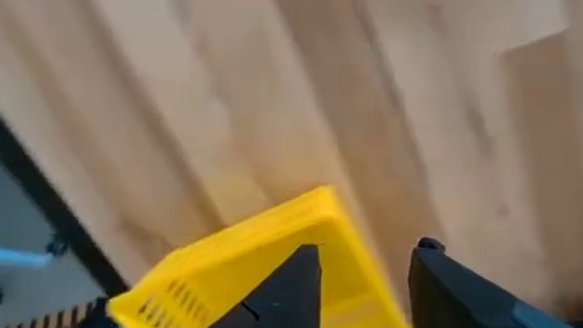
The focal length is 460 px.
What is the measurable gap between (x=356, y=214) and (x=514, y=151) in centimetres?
10.0

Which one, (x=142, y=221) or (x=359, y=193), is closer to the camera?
(x=359, y=193)

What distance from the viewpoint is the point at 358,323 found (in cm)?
30.8

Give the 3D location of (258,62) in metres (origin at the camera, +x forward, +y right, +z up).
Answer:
(0.250, -0.017, 0.054)

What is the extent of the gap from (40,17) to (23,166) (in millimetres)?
95

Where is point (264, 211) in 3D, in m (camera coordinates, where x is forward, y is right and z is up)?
(0.292, -0.017, -0.031)

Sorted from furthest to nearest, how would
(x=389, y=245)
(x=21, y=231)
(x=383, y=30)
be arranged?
(x=21, y=231)
(x=389, y=245)
(x=383, y=30)

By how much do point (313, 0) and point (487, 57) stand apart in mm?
94

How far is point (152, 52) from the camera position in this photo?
25.6 cm

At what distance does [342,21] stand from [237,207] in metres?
0.131

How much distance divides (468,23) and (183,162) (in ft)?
0.588

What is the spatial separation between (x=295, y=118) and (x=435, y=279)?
0.186m

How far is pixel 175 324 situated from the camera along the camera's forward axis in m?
0.299

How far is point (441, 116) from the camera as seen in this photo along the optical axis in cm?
24.8

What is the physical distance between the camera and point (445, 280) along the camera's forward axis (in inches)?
3.18

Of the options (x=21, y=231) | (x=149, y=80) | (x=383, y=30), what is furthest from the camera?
(x=21, y=231)

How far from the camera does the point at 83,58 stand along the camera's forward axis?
10.37 inches

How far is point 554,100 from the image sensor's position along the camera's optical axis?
0.771ft

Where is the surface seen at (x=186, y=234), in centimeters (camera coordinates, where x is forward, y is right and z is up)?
(30.8, -6.9, -4.7)

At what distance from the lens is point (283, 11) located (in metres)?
0.237

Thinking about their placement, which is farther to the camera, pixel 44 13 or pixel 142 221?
pixel 142 221

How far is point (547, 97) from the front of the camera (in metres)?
0.235
